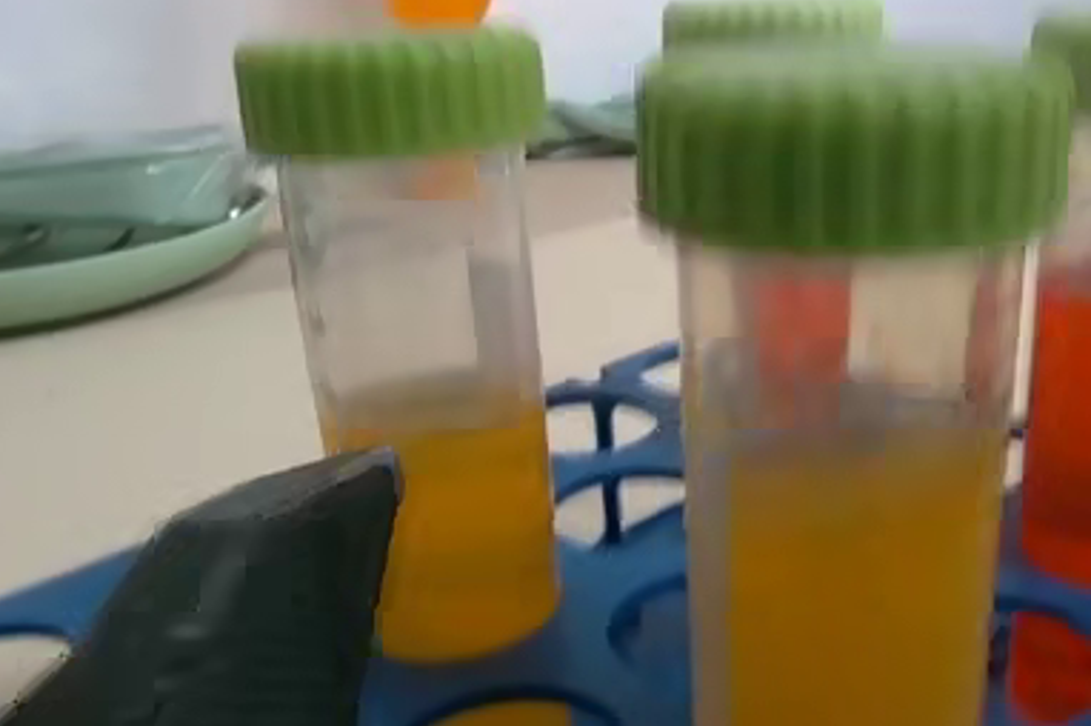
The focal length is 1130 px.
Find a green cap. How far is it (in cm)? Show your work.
Position in the image: (395, 95)
Endpoints: (242, 98), (544, 88)
Apparent size = sqrt((544 - 242)^2 + (98 - 88)^2) = 302 px
Real size ≈ 3.3 cm
Depth = focal length * real size / apparent size = 1130 * 3.3 / 302 = 12.3 cm
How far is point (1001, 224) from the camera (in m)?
0.080
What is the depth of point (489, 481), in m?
0.139
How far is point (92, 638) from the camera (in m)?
0.065
